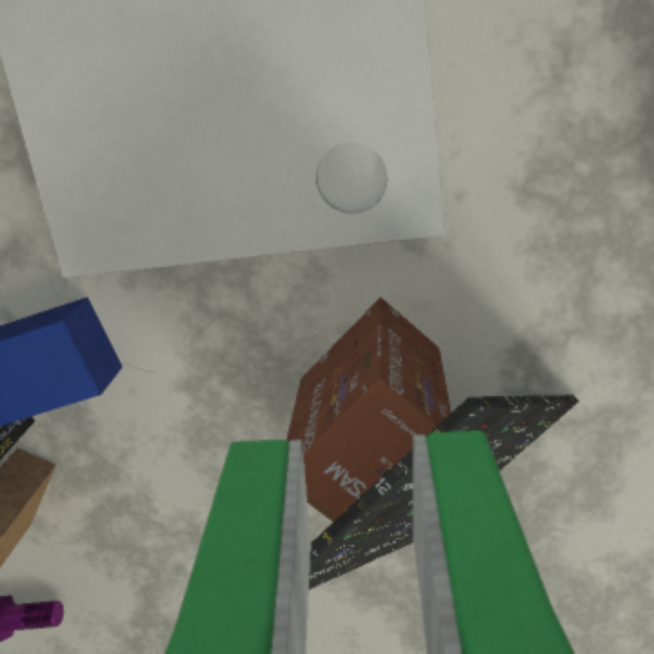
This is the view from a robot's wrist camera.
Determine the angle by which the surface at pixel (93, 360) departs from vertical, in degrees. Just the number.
1
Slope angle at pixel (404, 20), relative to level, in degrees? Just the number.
0
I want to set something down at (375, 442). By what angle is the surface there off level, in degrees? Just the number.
0
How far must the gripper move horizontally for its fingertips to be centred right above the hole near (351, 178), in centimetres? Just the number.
1
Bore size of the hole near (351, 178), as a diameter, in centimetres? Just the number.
3
